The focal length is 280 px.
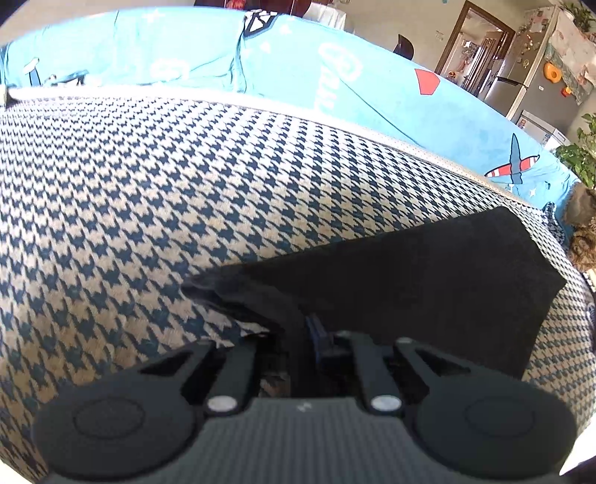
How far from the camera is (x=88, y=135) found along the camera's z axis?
10.16 inches

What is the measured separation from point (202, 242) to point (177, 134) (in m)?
0.18

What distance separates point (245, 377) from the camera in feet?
0.23

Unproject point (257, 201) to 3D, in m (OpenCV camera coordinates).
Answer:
(-0.044, -0.053, 0.259)

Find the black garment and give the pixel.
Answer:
(428, 275)

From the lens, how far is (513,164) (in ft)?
1.63

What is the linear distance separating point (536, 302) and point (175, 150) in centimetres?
47.1

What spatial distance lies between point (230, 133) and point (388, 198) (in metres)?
0.22

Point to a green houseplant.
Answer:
[581, 160]

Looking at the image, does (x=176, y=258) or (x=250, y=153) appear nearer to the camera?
(x=176, y=258)

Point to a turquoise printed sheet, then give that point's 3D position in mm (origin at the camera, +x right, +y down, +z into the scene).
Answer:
(298, 70), at (-10, -313, 392)

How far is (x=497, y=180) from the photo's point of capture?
1.689ft

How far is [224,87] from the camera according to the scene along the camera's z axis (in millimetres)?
395

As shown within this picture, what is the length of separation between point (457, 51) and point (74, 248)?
5.03m

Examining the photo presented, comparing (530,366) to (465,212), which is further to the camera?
(465,212)

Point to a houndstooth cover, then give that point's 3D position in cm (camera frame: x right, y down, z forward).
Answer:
[156, 209], at (-13.0, -4.2, 21.8)

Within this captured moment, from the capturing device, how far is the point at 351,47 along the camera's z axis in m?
0.37

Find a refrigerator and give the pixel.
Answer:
(528, 74)

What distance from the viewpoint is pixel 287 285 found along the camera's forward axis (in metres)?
0.19

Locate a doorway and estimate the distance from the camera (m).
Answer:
(476, 48), 2.919 m

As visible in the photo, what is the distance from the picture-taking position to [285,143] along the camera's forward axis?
1.110ft

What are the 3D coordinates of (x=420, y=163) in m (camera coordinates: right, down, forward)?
(0.207, -0.166, 0.442)

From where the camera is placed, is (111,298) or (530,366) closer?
(111,298)
